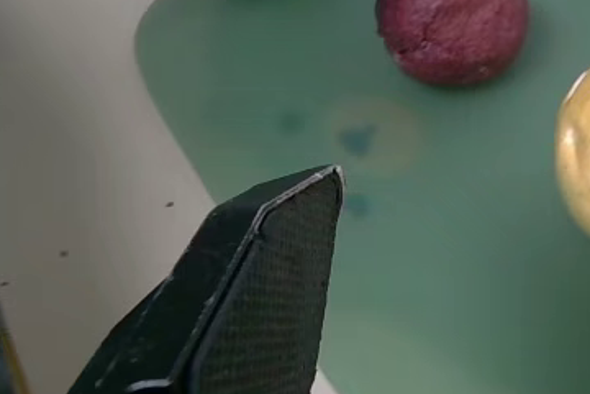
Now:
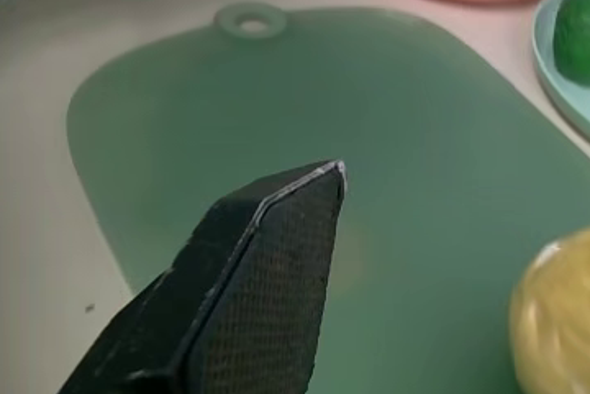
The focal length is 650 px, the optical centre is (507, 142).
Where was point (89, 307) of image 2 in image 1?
[169, 204]
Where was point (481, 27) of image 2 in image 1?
out of view
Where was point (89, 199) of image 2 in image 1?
[158, 111]
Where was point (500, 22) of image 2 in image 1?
out of view
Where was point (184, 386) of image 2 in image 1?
on the gripper
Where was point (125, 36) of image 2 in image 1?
out of view
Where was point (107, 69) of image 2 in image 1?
out of view
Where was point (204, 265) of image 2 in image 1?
on the gripper
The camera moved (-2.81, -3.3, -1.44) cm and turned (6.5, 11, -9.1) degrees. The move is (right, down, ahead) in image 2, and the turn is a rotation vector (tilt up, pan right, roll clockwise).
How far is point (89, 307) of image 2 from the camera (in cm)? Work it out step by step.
In image 1: (169, 204)
Lens distortion: too large to triangulate
Depth ≈ 22.0 cm
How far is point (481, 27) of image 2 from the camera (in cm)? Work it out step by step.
In image 1: out of view, so can't triangulate
Depth ≈ 40.7 cm
